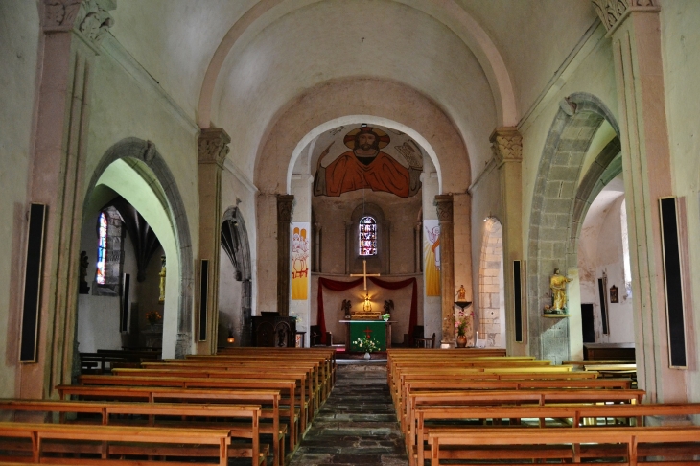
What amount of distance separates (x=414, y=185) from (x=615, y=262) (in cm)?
994

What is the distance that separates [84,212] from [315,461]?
4.06 meters

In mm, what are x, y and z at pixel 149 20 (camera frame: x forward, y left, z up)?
(9133, 3053, 3228)

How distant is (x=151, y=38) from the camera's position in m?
9.38

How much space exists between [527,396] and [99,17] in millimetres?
6278

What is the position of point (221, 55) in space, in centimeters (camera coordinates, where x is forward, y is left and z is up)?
(1188, 253, 351)

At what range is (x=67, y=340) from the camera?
6.62m

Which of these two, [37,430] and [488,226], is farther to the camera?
[488,226]

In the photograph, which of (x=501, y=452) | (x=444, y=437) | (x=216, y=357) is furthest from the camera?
(x=216, y=357)

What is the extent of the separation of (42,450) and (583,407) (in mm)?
4300

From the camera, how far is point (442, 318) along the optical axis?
16.6 metres

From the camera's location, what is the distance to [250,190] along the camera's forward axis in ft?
53.3

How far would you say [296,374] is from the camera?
7121 millimetres

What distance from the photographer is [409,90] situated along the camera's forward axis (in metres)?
17.0

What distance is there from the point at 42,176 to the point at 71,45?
154 cm

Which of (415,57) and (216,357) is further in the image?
(415,57)

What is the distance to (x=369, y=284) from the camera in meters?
26.7

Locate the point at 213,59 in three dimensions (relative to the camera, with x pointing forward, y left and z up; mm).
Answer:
(11875, 2700, 3420)

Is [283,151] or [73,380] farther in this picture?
[283,151]

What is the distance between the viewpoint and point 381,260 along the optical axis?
2716 centimetres

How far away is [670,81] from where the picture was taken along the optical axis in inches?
241

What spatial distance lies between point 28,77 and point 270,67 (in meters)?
8.42

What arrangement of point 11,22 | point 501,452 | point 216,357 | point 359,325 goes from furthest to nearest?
point 359,325
point 216,357
point 11,22
point 501,452
